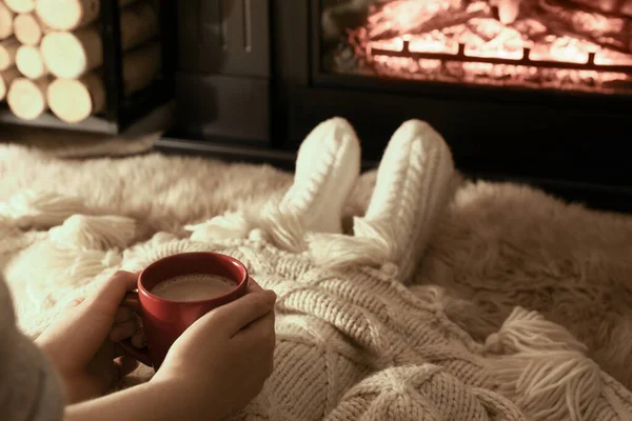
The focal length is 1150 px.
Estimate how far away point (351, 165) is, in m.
1.572
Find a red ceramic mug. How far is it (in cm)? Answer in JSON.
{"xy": [178, 312], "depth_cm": 92.2}
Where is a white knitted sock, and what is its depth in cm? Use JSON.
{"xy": [409, 194], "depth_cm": 147.5}
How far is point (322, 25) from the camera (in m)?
1.926
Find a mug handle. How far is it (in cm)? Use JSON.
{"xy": [127, 342], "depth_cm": 99.0}
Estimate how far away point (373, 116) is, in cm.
194.8
